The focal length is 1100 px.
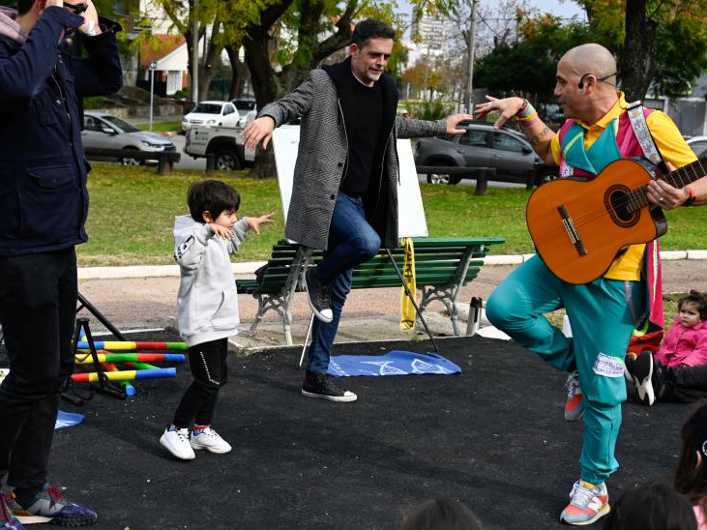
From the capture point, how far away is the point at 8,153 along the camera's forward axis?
4.07 metres

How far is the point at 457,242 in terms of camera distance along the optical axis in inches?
337

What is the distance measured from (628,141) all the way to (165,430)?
2632 millimetres

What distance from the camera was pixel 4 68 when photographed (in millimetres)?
3821

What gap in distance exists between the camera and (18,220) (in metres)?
4.06

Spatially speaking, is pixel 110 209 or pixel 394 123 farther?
pixel 110 209

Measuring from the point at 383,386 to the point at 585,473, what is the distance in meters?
2.29

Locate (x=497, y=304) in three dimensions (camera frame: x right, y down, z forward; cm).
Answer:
(65, 18, 497)

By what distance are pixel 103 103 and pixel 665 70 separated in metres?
28.5

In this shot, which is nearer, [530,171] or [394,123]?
[394,123]

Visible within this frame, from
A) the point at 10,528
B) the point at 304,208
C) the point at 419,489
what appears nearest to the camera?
the point at 10,528

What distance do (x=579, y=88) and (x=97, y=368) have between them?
326 centimetres

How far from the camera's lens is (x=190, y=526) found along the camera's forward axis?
4.57 metres

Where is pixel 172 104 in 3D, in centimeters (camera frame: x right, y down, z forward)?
(-1014, -897, 6158)

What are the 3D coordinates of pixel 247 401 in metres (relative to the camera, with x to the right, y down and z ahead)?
(-0.63, 0.81, 6.52)

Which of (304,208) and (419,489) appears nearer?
(419,489)

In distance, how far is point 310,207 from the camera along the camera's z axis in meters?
6.39

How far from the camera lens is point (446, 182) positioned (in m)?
27.1

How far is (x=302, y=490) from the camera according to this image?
505 cm

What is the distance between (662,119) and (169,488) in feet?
8.93

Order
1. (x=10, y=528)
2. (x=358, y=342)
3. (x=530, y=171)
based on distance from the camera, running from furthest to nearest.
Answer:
(x=530, y=171) > (x=358, y=342) > (x=10, y=528)

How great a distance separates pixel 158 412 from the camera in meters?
6.21

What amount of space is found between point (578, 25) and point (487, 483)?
157 feet
